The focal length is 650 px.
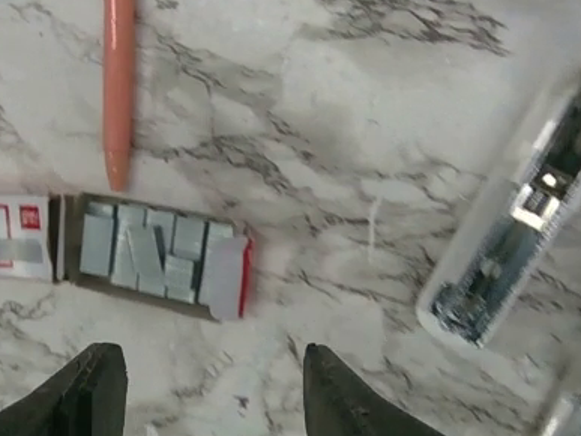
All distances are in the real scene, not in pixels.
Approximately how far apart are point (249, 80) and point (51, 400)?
0.576ft

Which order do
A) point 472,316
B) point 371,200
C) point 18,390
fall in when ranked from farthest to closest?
point 18,390
point 371,200
point 472,316

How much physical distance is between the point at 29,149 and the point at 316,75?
126 millimetres

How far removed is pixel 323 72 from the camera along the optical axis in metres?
0.25

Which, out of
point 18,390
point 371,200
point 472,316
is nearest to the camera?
point 472,316

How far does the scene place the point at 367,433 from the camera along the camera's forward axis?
0.09 m

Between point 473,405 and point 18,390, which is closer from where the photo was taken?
point 473,405

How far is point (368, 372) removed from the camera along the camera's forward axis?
0.863ft

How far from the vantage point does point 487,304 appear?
22.6 cm

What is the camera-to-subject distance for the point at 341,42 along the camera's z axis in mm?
248

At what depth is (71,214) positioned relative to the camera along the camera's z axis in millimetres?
260

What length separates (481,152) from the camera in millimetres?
245

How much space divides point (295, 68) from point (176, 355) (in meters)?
0.13

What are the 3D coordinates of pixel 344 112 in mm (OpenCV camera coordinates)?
(19, -39, 251)

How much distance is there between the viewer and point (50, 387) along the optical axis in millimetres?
109

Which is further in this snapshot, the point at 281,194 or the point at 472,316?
the point at 281,194

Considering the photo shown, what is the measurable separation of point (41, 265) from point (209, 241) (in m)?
0.07

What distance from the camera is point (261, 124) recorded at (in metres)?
0.26

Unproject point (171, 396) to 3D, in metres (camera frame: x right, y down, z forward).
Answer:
(-0.053, 0.078, 0.279)

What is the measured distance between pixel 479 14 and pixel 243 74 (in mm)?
87

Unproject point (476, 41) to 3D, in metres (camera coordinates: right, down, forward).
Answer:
(0.065, -0.061, 0.241)

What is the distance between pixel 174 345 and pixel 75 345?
0.05 m
